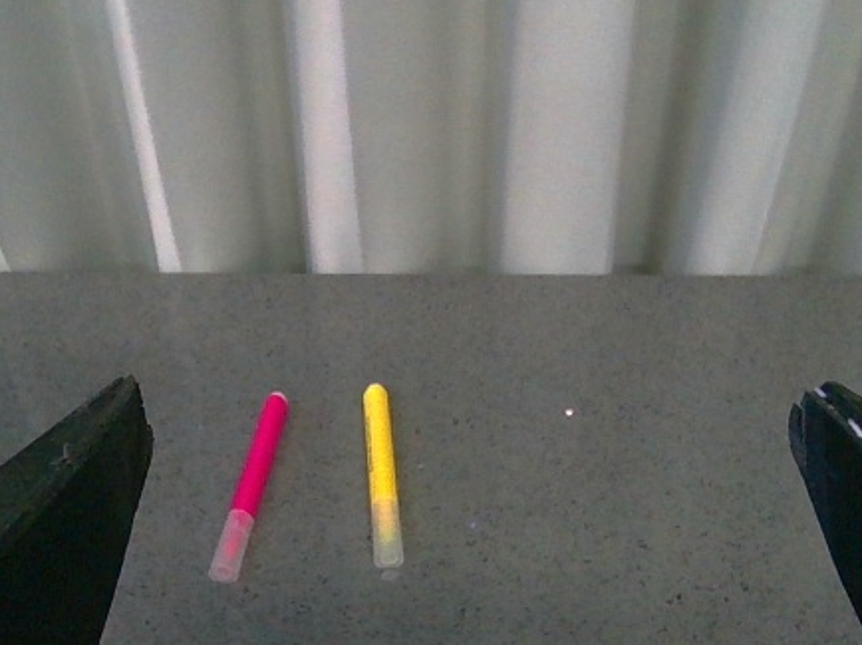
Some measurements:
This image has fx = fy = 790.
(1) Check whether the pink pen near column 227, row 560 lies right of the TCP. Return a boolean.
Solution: false
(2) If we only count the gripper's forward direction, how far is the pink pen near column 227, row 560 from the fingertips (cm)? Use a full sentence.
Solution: The approach depth from the fingertips to the pink pen near column 227, row 560 is about 19.7 cm.
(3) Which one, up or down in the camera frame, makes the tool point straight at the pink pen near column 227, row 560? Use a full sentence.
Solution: To be aimed dead at the pink pen near column 227, row 560, I should move in my camera view down.
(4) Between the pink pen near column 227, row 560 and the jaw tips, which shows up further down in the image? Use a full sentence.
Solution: The pink pen near column 227, row 560 is further down in the image.
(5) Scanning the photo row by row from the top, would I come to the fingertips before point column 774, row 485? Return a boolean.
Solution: True.
